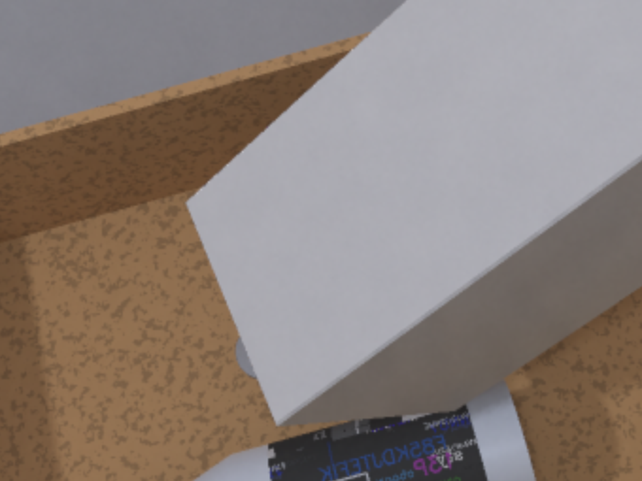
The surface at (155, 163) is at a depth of 19 inches.
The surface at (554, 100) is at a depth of 12 inches.
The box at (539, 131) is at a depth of 12 inches.
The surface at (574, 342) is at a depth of 18 inches.
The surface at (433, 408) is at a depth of 16 inches.
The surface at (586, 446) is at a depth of 18 inches.
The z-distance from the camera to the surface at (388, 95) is 13 inches.
